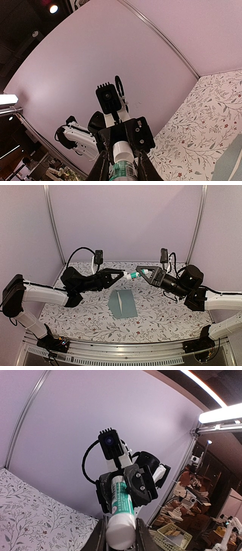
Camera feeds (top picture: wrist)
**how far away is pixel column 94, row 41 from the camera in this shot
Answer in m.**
The camera is separated from pixel column 94, row 41 by 0.735 m.

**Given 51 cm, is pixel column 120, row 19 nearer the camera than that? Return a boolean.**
False

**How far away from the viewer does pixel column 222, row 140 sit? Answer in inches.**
The z-distance from the camera to pixel column 222, row 140 is 12.9 in.

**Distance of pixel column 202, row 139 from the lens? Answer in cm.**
Pixel column 202, row 139 is at a depth of 41.5 cm.

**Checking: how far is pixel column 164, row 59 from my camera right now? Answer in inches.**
The camera is separated from pixel column 164, row 59 by 31.7 in.

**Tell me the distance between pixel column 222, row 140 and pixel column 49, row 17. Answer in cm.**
distance from pixel column 222, row 140 to pixel column 49, row 17 is roughly 352.8 cm

